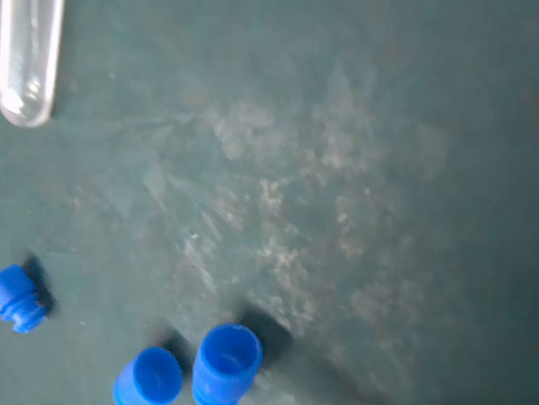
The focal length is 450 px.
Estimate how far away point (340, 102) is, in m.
0.090
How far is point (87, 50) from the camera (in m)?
0.123
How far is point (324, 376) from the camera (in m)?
0.109
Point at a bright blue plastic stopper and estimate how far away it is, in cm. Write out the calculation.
Pixel: (150, 382)
Edge pixels: (128, 364), (168, 404)
Size in pixels = sqrt((168 - 128)^2 + (404 - 364)^2) = 57 px
Actual size ≈ 1.5 cm
Distance = focal length * actual size / size in pixels = 450 * 1.5 / 57 = 11.8 cm
